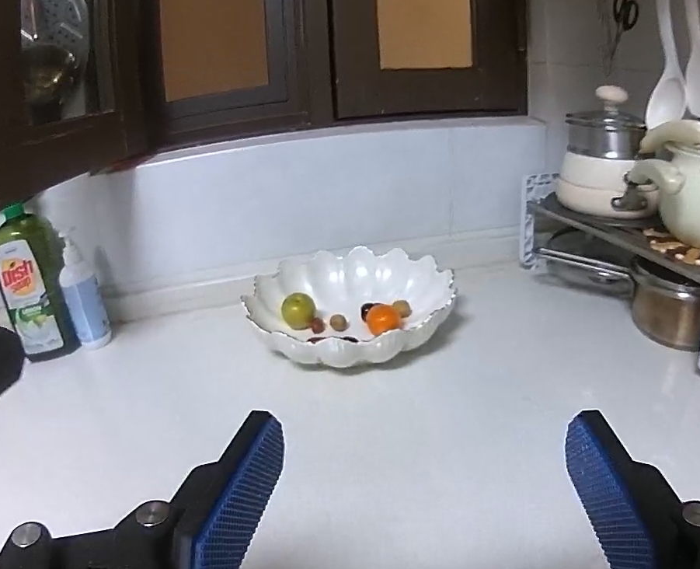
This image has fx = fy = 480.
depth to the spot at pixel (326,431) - 47.2 centimeters
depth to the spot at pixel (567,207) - 65.1 centimeters
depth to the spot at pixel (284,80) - 80.4 centimeters
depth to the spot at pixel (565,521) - 32.3 centimeters
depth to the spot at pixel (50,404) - 54.7 centimeters
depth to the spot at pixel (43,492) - 39.9 centimeters
